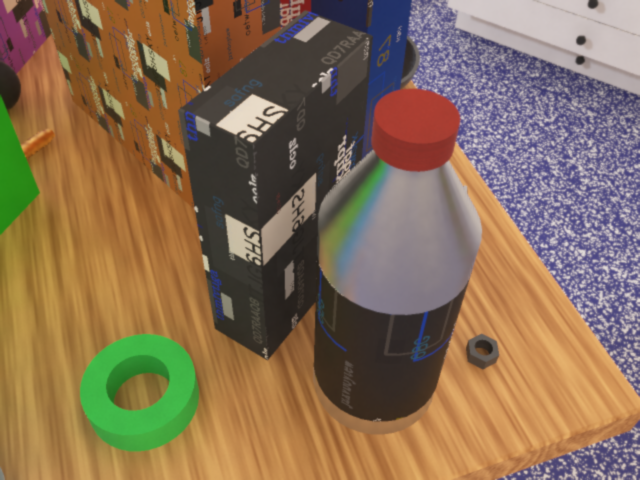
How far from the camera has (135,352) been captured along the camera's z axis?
0.363 meters

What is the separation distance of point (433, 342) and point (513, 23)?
1930 mm

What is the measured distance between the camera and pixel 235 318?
0.371m

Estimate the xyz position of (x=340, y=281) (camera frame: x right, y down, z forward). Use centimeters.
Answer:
(0.8, 1.7, 27.5)

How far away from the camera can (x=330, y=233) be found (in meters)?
0.271

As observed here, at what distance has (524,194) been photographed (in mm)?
1775

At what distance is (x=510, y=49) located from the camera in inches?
86.69

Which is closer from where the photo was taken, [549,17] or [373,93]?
[373,93]

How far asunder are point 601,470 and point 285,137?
1.249 meters

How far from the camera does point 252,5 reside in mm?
345

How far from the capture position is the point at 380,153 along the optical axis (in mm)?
242

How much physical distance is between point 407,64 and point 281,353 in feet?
0.888

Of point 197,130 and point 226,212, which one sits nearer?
point 197,130

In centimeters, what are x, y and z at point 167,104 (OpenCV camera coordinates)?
(-8.9, -7.9, 40.0)

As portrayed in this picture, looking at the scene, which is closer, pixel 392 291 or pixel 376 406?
pixel 392 291

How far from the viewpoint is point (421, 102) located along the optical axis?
0.245 meters

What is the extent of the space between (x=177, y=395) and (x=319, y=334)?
0.271 ft
